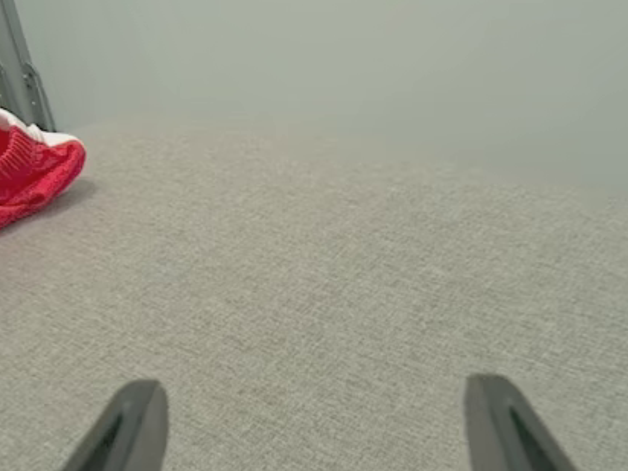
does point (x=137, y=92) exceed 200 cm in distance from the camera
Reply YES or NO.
NO
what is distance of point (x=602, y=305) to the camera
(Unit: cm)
Close to 28.2 cm.
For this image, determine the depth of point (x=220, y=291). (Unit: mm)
Roughly 312 mm from the viewpoint.
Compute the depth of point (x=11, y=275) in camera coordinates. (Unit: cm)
Roughly 34.8 cm from the viewpoint.
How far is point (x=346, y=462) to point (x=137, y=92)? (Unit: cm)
91.0 cm
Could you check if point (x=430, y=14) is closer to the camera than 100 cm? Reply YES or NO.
YES
